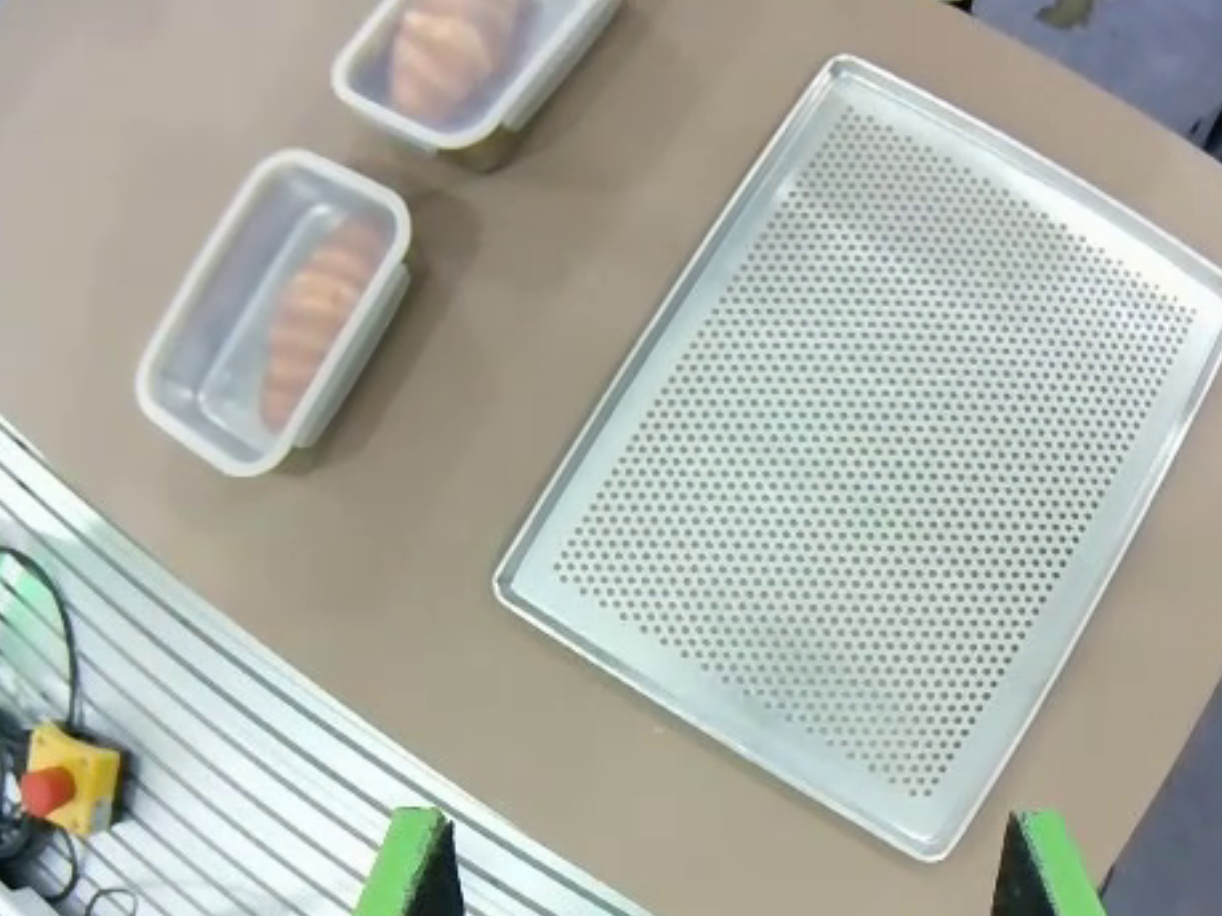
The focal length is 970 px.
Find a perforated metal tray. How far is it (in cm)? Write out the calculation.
Pixel: (882, 435)
Edges: (658, 313), (1105, 588)
Size in the image = sqrt((1105 - 658)^2 + (588 - 313)^2) = 525 px
True size ≈ 31.0 cm
Depth = focal length * true size / size in the image = 970 * 31.0 / 525 = 57.3 cm
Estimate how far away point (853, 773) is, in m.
0.539
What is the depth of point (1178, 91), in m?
1.437
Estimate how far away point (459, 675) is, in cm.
55.9
